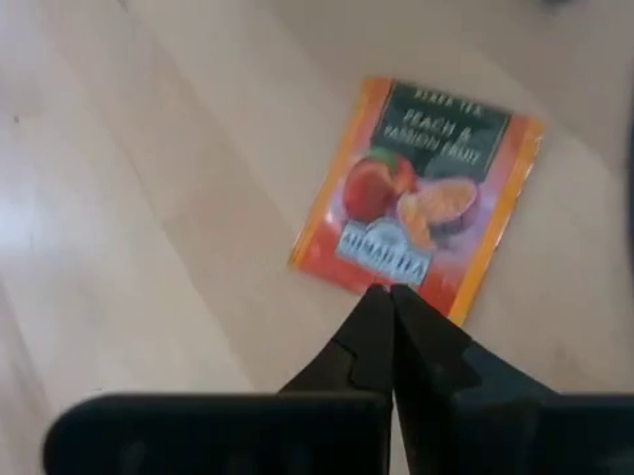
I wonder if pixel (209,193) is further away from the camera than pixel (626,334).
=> Yes.
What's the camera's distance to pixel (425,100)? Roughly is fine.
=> 15 cm.
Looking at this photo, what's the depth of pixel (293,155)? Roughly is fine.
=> 17 cm.
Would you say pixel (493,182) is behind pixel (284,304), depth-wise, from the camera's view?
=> No.
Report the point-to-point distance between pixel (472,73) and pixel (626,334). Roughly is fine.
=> 10 cm.
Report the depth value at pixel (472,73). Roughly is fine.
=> 15 cm.
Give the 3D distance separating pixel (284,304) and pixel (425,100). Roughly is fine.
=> 9 cm.
